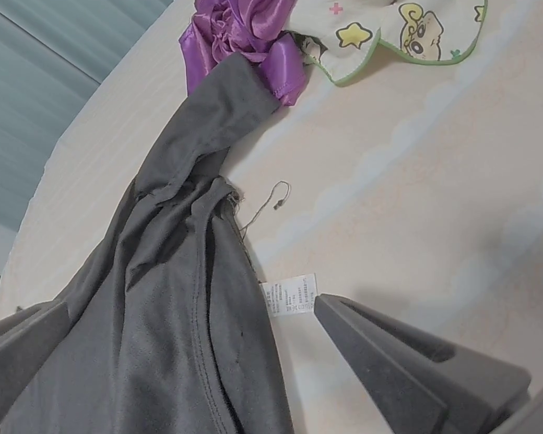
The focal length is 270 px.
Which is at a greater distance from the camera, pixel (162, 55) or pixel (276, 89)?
pixel (162, 55)
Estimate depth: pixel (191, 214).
8 inches
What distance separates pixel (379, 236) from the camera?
5 inches
